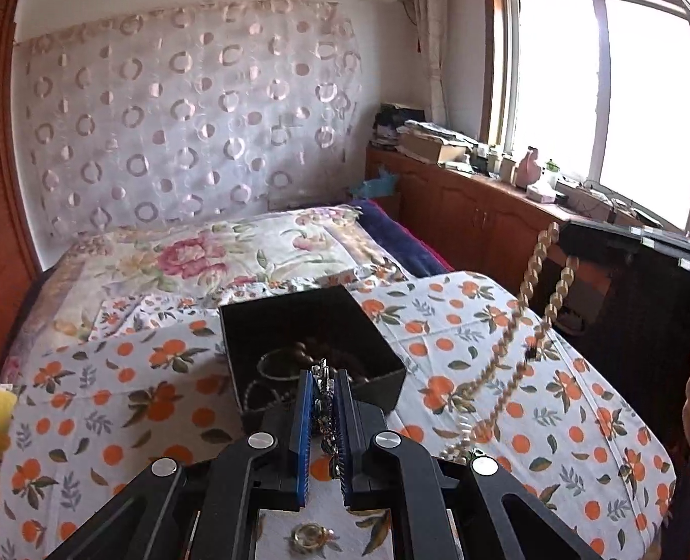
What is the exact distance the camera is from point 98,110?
122.8cm

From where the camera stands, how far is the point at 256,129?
5.925ft

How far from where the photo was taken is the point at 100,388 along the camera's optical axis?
0.757 feet

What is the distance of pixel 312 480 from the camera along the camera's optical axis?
0.194 m

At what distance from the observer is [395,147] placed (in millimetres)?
2001

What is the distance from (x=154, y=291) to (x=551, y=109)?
214.2 cm

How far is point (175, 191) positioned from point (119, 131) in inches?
22.59

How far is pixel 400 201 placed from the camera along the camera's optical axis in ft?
6.530

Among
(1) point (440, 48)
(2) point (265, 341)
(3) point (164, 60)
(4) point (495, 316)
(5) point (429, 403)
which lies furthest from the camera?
(1) point (440, 48)

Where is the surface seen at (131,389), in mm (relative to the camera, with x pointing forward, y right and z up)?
(239, -207, -104)

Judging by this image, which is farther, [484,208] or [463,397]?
[484,208]

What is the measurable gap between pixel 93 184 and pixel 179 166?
1.946 feet

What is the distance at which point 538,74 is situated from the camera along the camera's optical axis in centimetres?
131.0

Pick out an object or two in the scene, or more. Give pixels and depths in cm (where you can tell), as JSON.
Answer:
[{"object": "black open box", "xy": [314, 341], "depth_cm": 28.6}, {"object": "necklace", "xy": [523, 296]}]

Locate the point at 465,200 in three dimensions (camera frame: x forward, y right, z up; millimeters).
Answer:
(1526, 632, 422)

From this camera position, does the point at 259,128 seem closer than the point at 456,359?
No

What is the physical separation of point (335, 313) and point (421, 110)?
7.038 feet

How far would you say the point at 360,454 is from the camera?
72mm
